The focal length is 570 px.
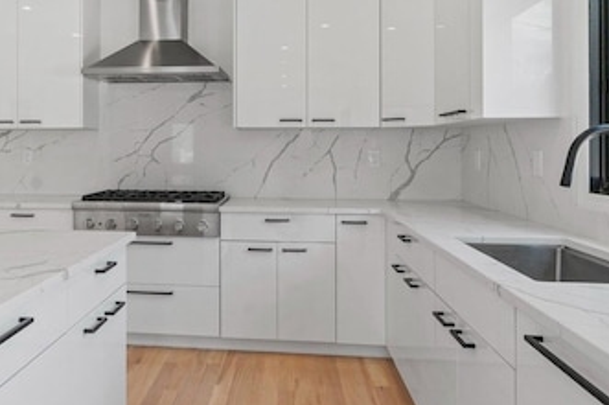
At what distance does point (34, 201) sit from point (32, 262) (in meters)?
2.14

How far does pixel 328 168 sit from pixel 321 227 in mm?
656

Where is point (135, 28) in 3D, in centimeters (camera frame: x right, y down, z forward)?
(-117, -120, 377)

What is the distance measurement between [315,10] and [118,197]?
166 centimetres

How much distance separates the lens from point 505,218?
295cm

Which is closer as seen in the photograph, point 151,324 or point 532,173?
point 532,173

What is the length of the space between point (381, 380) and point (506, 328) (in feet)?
5.53

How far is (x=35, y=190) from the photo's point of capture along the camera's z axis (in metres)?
3.88

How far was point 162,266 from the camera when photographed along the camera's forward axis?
130 inches

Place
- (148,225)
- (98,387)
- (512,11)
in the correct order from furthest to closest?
(148,225) > (512,11) > (98,387)

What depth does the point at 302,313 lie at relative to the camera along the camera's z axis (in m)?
3.35

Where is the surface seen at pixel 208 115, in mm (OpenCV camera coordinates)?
(-660, -596, 3821)

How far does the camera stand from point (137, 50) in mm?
3446

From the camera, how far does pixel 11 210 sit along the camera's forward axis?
3.28 m

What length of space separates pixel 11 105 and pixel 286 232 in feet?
6.46

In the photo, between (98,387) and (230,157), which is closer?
(98,387)

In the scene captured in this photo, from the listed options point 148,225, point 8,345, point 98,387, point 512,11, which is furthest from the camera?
point 148,225

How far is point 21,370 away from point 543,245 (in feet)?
6.06

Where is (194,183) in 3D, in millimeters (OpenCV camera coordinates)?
(-763, -133, 3842)

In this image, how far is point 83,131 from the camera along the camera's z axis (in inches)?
151

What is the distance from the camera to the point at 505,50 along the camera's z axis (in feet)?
8.32

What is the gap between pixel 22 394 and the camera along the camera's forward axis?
1.28 metres

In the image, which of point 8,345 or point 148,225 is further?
point 148,225
